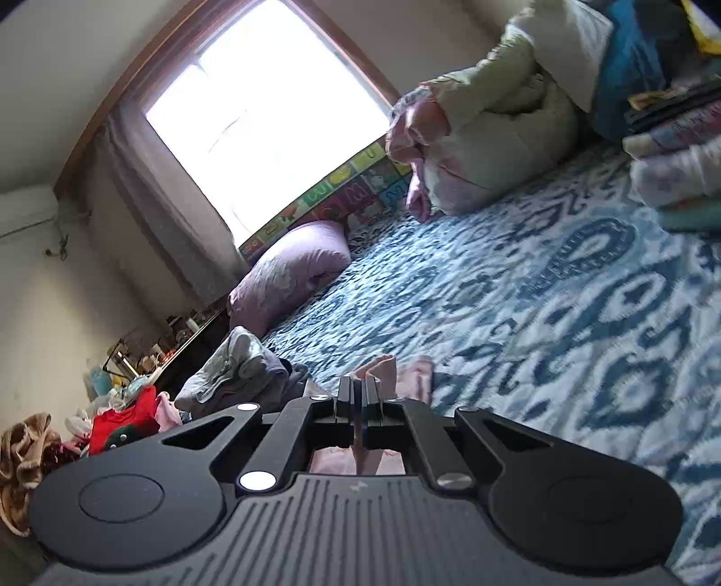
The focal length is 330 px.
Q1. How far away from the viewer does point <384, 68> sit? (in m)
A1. About 1.51 meters from the camera.

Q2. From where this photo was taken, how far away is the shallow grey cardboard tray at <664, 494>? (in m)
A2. I don't see a shallow grey cardboard tray.

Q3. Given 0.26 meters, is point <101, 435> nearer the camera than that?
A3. No

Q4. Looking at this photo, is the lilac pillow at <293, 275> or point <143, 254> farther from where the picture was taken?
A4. Point <143, 254>, I'd say.

